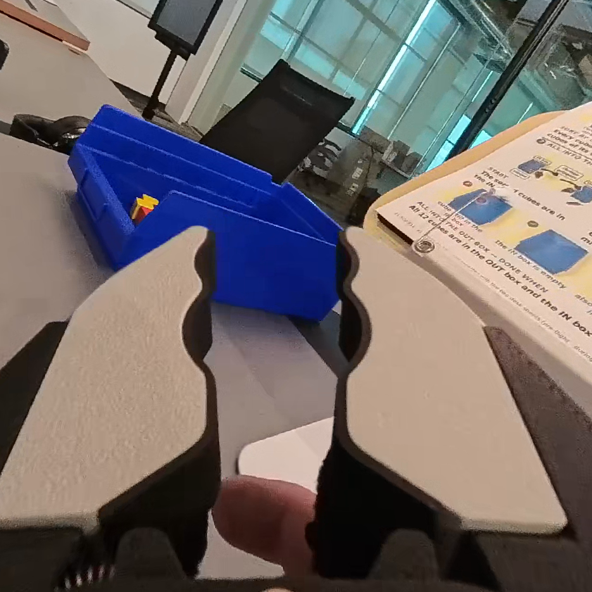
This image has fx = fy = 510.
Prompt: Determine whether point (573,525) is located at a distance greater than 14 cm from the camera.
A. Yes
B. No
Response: B

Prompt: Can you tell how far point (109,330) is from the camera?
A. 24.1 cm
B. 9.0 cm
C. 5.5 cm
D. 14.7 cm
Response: B

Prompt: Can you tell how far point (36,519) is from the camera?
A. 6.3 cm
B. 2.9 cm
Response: A

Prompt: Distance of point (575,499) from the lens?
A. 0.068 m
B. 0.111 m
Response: A

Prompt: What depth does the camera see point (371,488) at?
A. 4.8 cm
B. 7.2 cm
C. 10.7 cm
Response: B

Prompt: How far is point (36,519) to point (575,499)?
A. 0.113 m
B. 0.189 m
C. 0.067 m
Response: C

